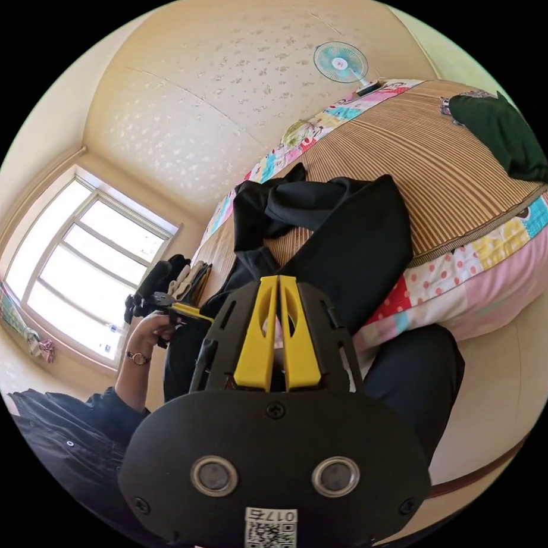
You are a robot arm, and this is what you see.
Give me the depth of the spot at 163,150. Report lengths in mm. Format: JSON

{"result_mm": 1288}

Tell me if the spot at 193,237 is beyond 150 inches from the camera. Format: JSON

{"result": false}

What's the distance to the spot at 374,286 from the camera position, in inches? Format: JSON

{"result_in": 7.2}

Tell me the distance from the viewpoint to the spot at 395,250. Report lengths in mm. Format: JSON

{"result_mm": 177}

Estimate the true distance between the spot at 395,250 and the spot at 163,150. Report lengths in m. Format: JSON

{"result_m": 2.193}

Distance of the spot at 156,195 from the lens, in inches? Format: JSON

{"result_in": 68.1}

